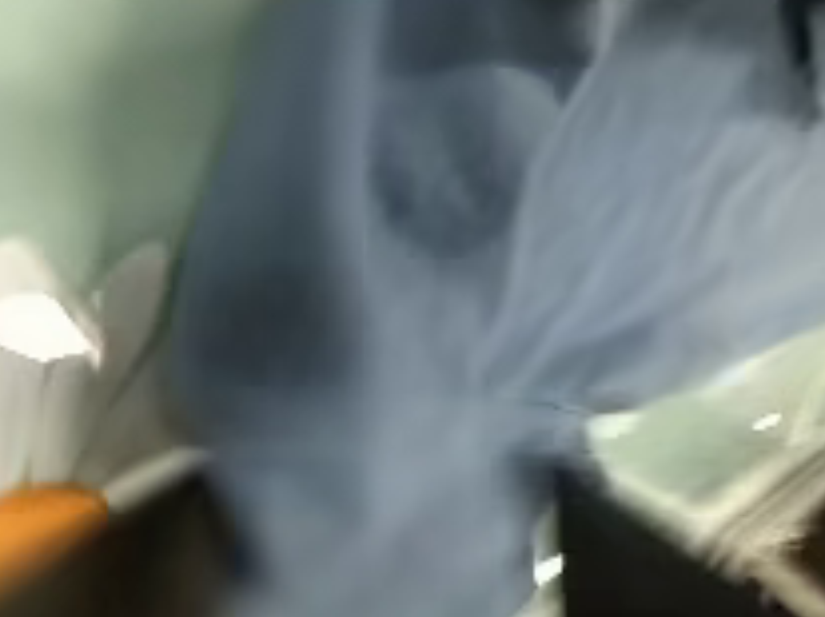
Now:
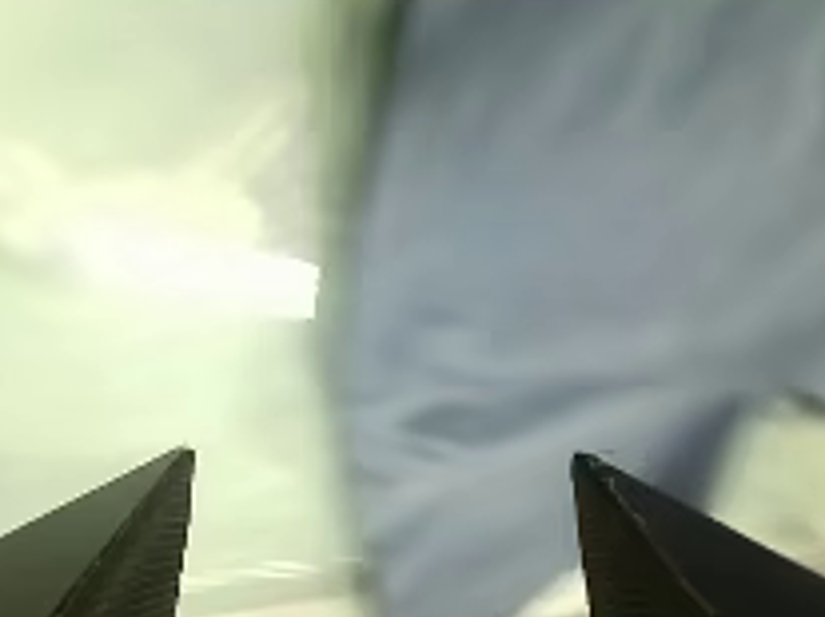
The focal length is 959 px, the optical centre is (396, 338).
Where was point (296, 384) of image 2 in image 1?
out of view
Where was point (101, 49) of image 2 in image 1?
out of view
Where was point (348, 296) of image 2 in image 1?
out of view
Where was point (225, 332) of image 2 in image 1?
out of view
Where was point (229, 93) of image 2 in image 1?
out of view
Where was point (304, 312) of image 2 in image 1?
out of view
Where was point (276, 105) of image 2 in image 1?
out of view
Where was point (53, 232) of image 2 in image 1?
out of view
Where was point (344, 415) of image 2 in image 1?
out of view
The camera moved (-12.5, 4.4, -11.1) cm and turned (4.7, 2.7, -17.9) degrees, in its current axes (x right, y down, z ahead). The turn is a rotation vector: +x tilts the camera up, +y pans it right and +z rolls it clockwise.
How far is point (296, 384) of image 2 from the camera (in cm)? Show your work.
Match in image 1: out of view, so can't triangulate
Depth by eye ~ 23.2 cm
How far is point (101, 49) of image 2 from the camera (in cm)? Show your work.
Match in image 1: out of view, so can't triangulate
Depth by eye ~ 15.3 cm
